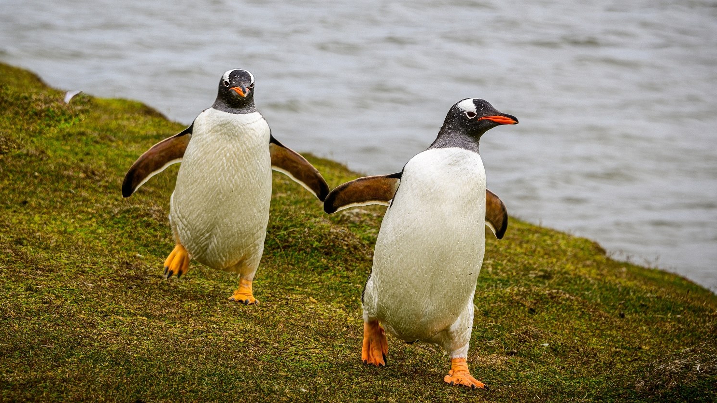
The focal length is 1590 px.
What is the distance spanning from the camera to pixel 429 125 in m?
57.7

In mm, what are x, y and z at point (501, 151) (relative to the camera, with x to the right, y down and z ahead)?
(4935, -1729, 54832)

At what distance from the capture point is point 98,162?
17.4 metres

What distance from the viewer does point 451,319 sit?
1003 cm

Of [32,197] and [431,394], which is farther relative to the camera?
[32,197]

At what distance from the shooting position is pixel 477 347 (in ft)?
39.4

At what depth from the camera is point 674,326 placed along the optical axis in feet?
46.7

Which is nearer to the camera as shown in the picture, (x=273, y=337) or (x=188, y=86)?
(x=273, y=337)

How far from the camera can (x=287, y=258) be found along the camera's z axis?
1488cm

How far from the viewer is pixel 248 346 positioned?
1024 cm

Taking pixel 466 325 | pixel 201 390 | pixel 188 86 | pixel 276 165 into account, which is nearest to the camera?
pixel 201 390

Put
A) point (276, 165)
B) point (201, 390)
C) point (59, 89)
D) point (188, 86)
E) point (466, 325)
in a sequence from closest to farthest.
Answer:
1. point (201, 390)
2. point (466, 325)
3. point (276, 165)
4. point (59, 89)
5. point (188, 86)

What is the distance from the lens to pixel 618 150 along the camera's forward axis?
189ft

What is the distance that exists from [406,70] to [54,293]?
207 feet

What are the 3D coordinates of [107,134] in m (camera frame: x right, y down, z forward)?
(-3.07, -0.82, 19.38)

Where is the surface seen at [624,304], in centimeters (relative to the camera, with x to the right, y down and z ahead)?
(252, 98, 1511)

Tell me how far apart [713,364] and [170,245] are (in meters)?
5.52

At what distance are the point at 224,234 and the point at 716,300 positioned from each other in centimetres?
846

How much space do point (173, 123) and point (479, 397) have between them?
524 inches

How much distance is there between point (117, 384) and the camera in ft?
27.2

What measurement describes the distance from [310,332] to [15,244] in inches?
113

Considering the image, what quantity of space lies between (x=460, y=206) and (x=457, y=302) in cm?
68

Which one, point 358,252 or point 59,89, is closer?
point 358,252
